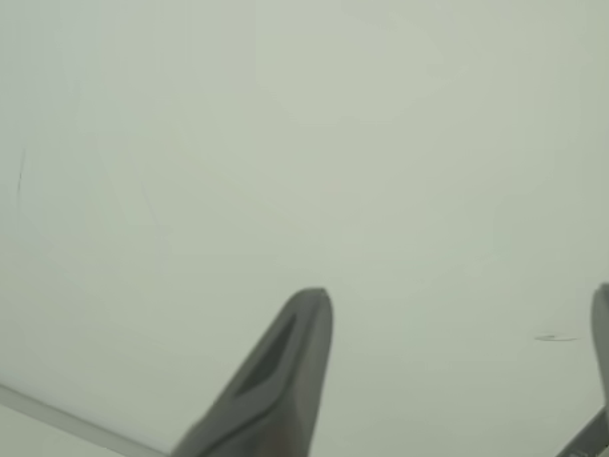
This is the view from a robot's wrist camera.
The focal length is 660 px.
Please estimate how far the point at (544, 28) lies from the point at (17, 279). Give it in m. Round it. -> Roughly 0.74 metres in a straight line.
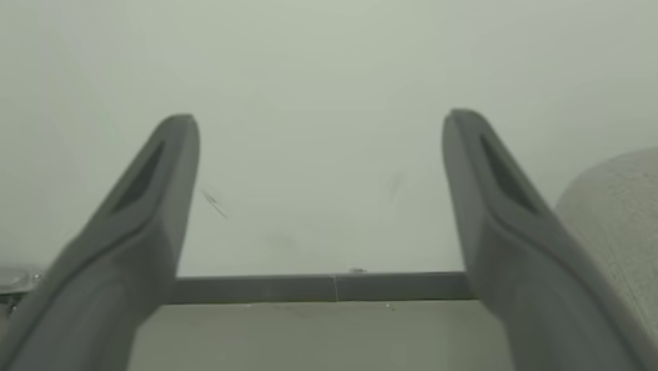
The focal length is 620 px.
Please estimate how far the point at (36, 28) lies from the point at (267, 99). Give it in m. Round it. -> Roughly 0.33 metres in a straight line.
